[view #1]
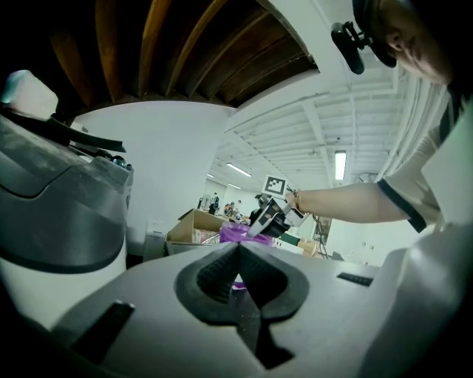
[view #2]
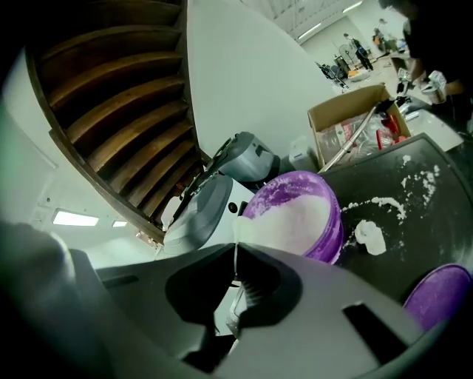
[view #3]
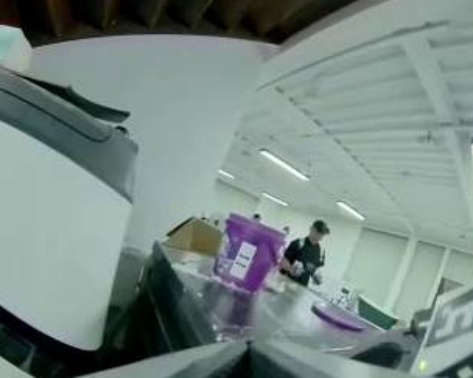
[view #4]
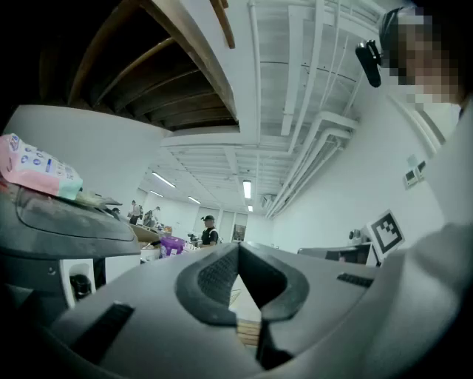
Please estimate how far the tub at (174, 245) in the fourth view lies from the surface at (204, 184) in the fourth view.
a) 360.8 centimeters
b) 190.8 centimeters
a
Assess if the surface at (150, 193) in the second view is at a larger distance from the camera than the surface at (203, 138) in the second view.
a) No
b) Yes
a
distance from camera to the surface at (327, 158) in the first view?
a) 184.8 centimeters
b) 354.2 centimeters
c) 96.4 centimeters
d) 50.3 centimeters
a
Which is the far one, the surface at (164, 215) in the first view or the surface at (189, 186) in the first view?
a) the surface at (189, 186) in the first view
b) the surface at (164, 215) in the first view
a
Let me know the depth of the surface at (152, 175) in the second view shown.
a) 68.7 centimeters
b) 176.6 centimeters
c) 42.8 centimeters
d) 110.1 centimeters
d
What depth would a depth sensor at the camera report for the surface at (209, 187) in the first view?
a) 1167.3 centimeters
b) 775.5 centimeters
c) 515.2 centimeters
c
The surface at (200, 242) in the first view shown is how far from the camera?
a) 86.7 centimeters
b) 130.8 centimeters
a
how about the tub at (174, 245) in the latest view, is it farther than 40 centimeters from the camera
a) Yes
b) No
a
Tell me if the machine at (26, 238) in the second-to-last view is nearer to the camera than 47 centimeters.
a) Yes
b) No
a
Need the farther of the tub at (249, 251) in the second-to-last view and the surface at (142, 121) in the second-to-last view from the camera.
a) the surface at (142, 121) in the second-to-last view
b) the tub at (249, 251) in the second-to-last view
a
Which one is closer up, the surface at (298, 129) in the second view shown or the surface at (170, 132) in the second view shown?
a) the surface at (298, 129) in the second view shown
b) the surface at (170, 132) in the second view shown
a
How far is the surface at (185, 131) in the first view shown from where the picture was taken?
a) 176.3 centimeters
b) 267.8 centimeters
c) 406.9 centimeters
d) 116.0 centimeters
d
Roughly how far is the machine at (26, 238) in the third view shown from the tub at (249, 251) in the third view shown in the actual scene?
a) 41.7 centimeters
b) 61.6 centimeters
a
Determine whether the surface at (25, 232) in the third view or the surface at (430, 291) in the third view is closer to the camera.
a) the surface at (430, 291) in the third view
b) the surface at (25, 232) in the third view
b
